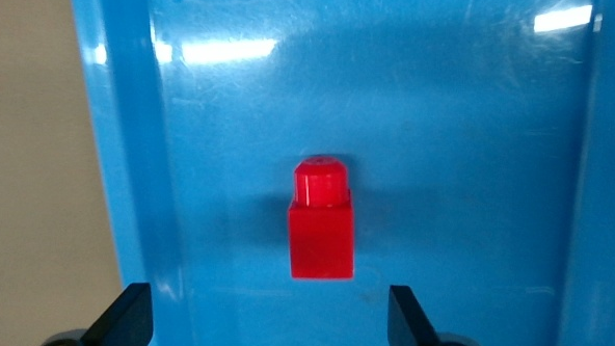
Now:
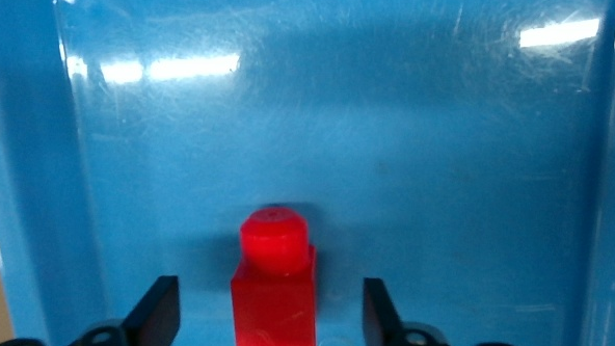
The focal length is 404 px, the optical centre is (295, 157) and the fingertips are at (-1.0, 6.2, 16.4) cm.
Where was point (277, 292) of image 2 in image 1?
[323, 219]
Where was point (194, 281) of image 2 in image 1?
[253, 219]
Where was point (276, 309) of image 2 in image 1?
[323, 232]
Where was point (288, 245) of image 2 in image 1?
[332, 182]
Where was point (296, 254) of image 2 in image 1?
[338, 190]
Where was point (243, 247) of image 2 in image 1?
[297, 184]
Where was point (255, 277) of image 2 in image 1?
[306, 207]
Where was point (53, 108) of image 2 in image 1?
[146, 80]
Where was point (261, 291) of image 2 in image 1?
[311, 218]
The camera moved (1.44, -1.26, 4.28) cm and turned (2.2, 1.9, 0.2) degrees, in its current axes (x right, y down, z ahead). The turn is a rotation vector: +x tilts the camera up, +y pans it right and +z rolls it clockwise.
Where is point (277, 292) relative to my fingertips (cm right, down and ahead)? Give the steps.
In image 1: (323, 219)
Lens distortion: small
Without the rotation = (323, 219) rotated by (-2.2, -1.9, -0.2) degrees = (310, 235)
Shift in y = 235 − 292 = -57 px
Pixels from centre = 235 − 157 = 78 px
Depth = (focal length × move down − pixels from centre × move ahead) ÷ shift = (404 × (-1.26) − 78 × 4.28) ÷ (-57) = (-509.04 − 333.84) ÷ (-57) = -842.88 ÷ (-57) = 14.8 cm
Right of the camera = (x − centre x) × depth ÷ focal length = (277 − 295) × 14.8 ÷ 404 = -0.7 cm
Down from the camera = (y − centre y) × depth ÷ focal length = (292 − 157) × 14.8 ÷ 404 = 4.9 cm
Offset = (right, down, depth) − fingertips = (-0.7, 4.9, 14.8) − (-1.0, 6.2, 16.4) = (0.3, -1.3, -1.6) cm
Between the fingers? maybe
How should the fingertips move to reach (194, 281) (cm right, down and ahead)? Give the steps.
In image 1: (253, 219)
Lens distortion: small
Without the rotation = (253, 219) rotated by (-2.2, -1.9, -0.2) degrees = (239, 235)
Shift in y = 235 − 281 = -46 px
Pixels from centre = 235 − 157 = 78 px
Depth = (focal length × move down − pixels from centre × move ahead) ÷ shift = (404 × (-1.26) − 78 × 4.28) ÷ (-46) = (-509.04 − 333.84) ÷ (-46) = -842.88 ÷ (-46) = 18.3 cm
Right of the camera = (x − centre x) × depth ÷ focal length = (194 − 295) × 18.3 ÷ 404 = -4.6 cm
Down from the camera = (y − centre y) × depth ÷ focal length = (281 − 157) × 18.3 ÷ 404 = 5.6 cm
Offset = (right, down, depth) − fingertips = (-4.6, 5.6, 18.3) − (-1.0, 6.2, 16.4) = (-3.6, -0.6, 1.9) cm
Between the fingers? no
